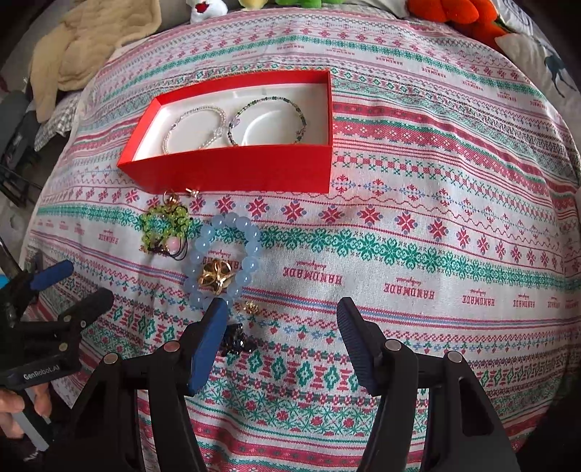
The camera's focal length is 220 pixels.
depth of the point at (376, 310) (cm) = 13.9
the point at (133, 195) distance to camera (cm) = 19.3
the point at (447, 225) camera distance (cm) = 14.2
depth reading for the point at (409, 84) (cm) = 20.0
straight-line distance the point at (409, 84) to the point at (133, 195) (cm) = 35.9
